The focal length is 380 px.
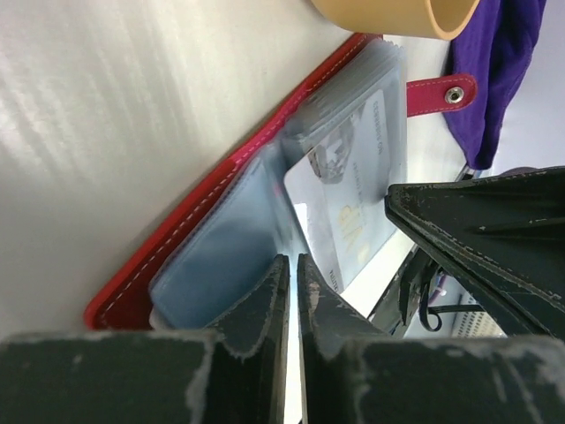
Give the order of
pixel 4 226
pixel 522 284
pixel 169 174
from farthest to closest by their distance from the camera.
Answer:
pixel 522 284 → pixel 169 174 → pixel 4 226

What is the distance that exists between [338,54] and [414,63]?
0.094m

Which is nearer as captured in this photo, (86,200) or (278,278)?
(86,200)

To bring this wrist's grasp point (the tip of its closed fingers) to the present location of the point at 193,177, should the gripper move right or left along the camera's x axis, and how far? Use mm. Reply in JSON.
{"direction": "left", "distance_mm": 29}

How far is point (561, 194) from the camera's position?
15.2 centimetres

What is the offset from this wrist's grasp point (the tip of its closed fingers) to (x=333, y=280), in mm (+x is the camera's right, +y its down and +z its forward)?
(18, 11, 18)

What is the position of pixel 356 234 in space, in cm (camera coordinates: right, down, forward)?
(3.3, 1.0, 16.8)

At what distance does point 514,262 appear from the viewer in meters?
0.139

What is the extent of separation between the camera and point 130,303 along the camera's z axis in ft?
0.318

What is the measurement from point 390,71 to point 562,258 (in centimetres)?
9.6

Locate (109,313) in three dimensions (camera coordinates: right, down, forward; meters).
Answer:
(-0.042, 0.024, 0.093)

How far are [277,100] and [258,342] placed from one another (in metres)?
0.085

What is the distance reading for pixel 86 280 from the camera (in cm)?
9.0

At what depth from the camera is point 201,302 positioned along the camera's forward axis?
0.110 metres

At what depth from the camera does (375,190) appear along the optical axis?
0.166 meters

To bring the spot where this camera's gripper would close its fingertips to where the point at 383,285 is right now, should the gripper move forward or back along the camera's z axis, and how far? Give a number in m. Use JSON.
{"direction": "forward", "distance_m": 0.147}

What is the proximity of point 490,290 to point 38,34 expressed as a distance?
0.157 metres

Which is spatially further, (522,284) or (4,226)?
(522,284)

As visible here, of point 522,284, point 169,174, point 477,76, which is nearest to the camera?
point 169,174

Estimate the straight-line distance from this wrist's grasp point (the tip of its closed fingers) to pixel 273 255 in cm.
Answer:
1.8

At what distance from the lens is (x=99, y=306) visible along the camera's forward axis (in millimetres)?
91

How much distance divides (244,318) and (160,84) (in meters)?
0.058

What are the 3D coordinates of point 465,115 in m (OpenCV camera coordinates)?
(0.163, -0.086, 0.332)

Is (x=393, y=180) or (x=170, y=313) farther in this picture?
(x=393, y=180)

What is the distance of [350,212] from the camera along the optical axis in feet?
0.514

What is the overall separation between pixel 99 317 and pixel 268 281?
0.144 feet

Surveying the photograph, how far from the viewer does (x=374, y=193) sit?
0.166 meters
